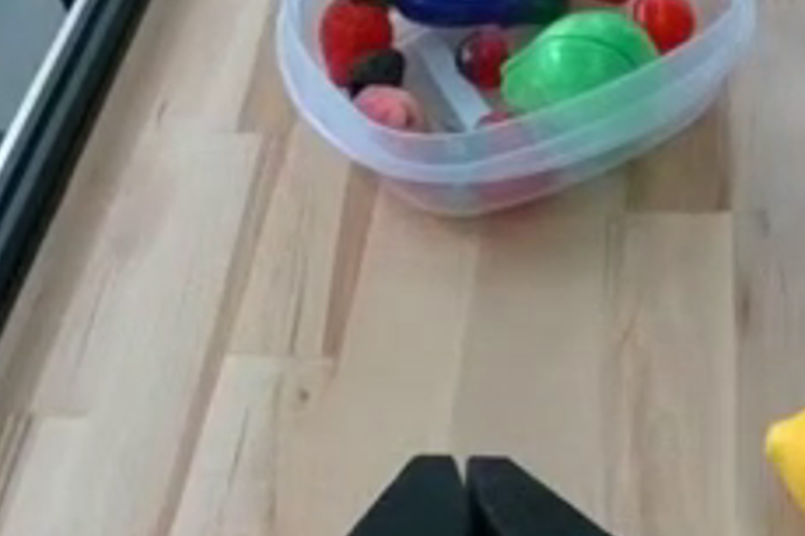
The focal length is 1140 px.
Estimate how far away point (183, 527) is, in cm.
37.5
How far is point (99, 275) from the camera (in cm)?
45.6
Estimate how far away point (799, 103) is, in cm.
43.7
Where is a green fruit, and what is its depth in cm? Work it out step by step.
Position in the image: (589, 47)
Endpoints: (500, 89), (640, 24)
Size in the image = √((640 − 500)² + (89 − 24)²) = 154 px
Actual size ≈ 5.6 cm
Distance = focal length × actual size / size in the image = 1140 × 5.6 / 154 = 41.5 cm
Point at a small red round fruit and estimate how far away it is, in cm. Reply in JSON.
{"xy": [659, 12], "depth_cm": 44.0}
